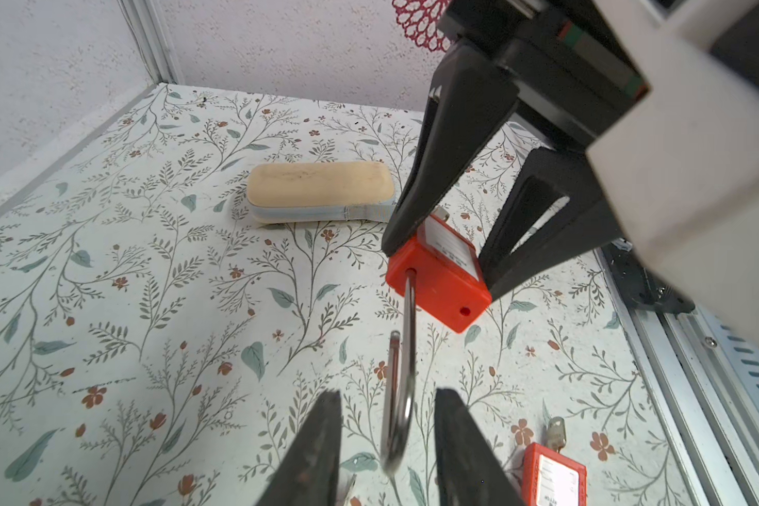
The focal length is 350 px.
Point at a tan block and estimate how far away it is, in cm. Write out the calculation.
Position in the image: (319, 191)
Opposite edges: (320, 162), (320, 221)
Apparent span = 221 - 162 = 59 px
Physical span ≈ 7.0 cm
Depth = focal length × physical span / apparent span = 350 × 7.0 / 59 = 41.5 cm
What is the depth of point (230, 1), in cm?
60.6
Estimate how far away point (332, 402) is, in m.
0.088
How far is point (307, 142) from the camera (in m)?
0.540
